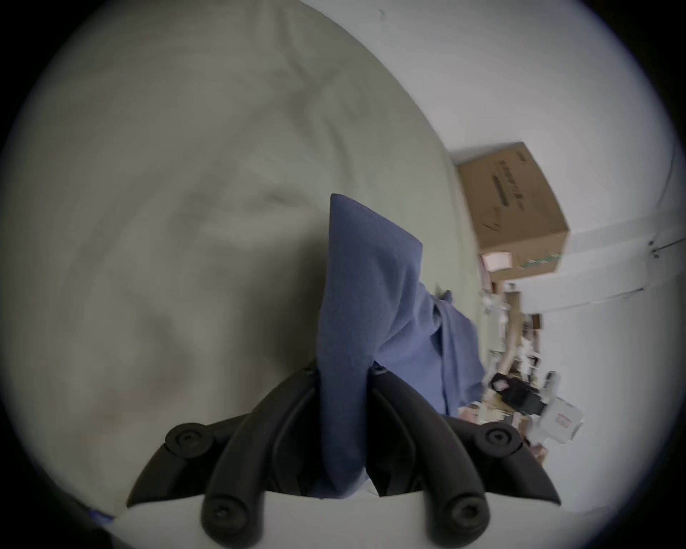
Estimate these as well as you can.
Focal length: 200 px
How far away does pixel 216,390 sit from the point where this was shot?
approximately 8.3 centimetres
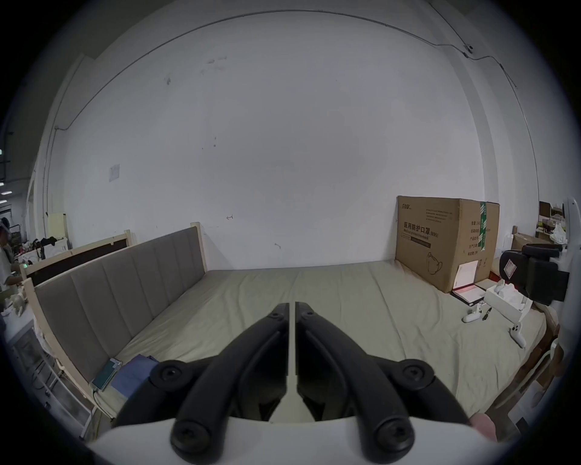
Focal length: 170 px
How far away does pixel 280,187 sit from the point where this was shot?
approximately 113.3 centimetres
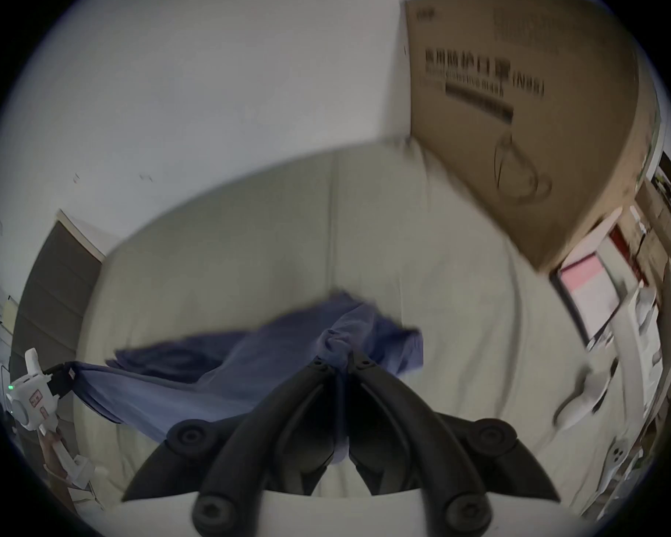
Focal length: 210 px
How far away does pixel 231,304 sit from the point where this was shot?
approximately 32.5 centimetres
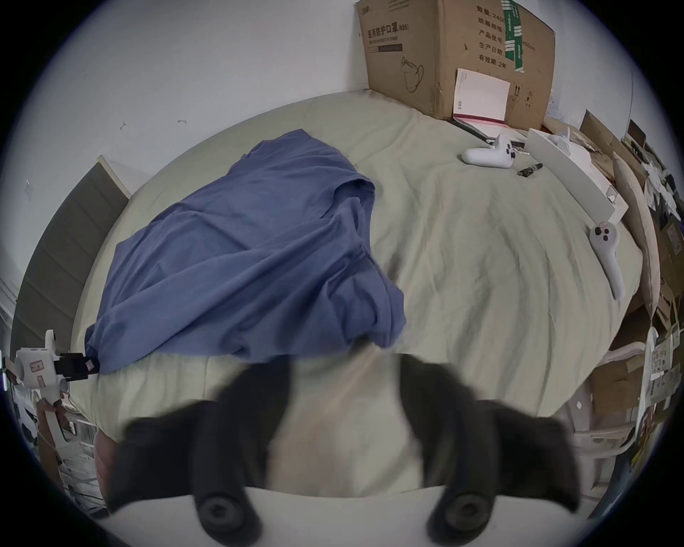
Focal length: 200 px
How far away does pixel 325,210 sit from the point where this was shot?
approximately 27.1 centimetres
